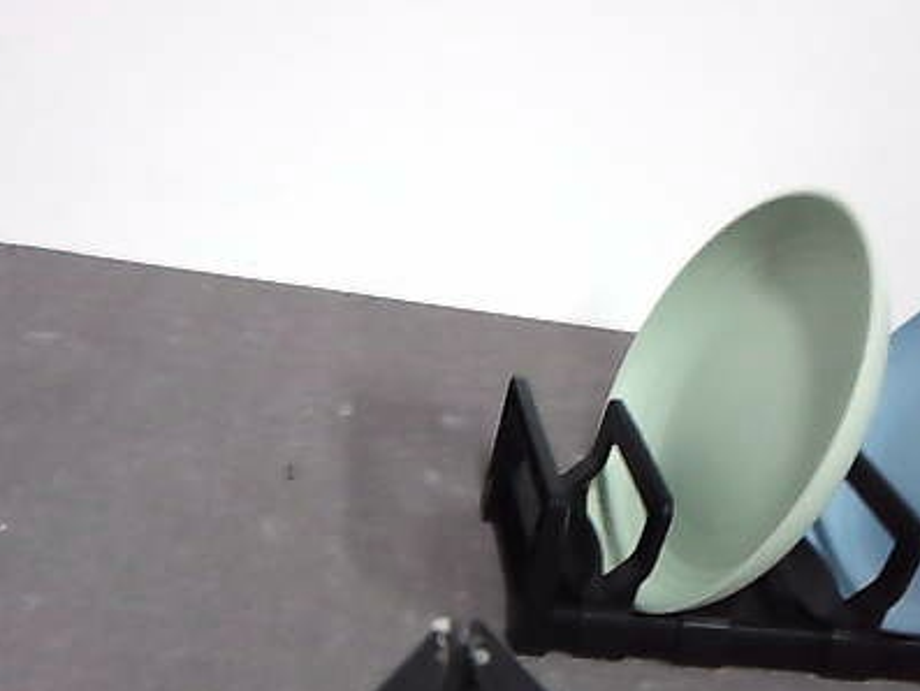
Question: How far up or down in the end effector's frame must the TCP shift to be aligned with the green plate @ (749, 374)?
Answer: Move 7.4 centimeters down.

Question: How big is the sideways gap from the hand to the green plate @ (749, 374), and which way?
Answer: Just about 13.9 centimeters to the right.

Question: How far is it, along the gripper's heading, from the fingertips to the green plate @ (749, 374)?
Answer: 37.1 centimeters forward.

